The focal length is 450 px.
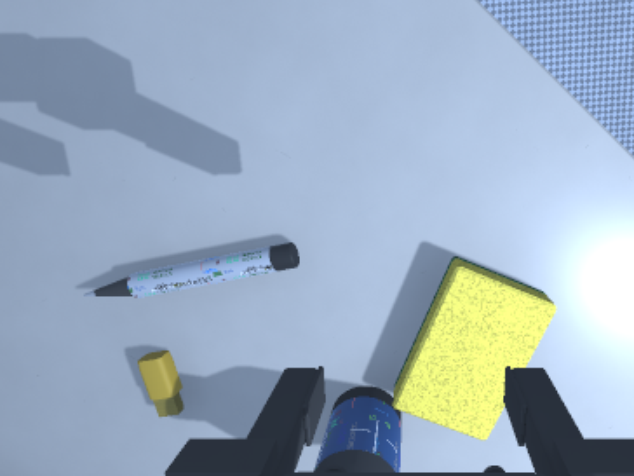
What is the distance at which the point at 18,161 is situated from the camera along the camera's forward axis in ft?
1.13

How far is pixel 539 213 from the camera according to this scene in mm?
278

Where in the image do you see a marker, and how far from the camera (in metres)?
[202, 272], 0.316 metres

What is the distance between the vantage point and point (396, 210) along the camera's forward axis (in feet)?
0.98

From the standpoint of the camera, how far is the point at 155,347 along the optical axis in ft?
1.17

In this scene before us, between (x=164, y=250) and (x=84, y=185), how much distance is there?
6.3 cm

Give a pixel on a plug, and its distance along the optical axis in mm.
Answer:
(162, 382), 341 mm

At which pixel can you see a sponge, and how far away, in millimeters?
[471,347], 276 millimeters

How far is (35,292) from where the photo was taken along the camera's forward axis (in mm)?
364

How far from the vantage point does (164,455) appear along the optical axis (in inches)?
14.74

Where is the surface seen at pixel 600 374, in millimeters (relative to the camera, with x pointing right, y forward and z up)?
(206, 289, -99)

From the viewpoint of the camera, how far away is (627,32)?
80.4cm

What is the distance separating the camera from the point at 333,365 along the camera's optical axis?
33.0cm

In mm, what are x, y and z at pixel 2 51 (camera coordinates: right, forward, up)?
(-181, 331, 109)
